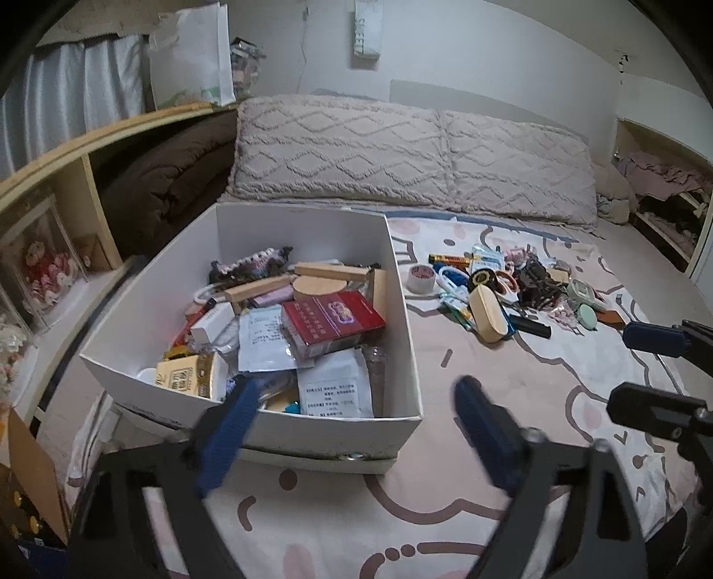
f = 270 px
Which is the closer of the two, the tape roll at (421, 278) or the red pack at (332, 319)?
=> red pack
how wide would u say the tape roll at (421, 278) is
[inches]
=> 1.8
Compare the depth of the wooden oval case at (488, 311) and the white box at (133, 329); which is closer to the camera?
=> white box
